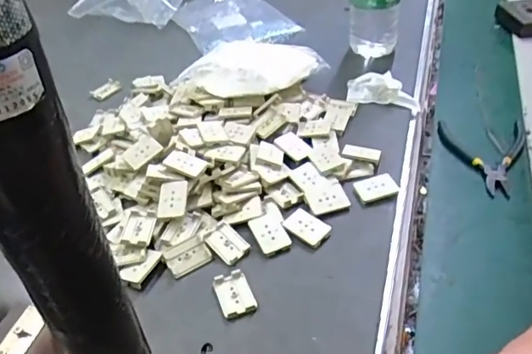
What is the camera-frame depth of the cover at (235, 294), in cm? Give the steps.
Edge pixels: (232, 271), (248, 314)
Actual span across the line of sight ≈ 3.8 cm
Apparent span = √((248 − 232)² + (314 − 271)²) = 46 px
Focal length ≈ 510 px
Depth = focal length × actual span / apparent span = 510 × 3.8 / 46 = 42.1 cm
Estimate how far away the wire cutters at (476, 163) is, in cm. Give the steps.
Edge pixels: (438, 136), (526, 136)
Actual span across the line of sight ≈ 9.8 cm
Apparent span = 526 − 438 = 88 px
Depth = focal length × actual span / apparent span = 510 × 9.8 / 88 = 56.8 cm
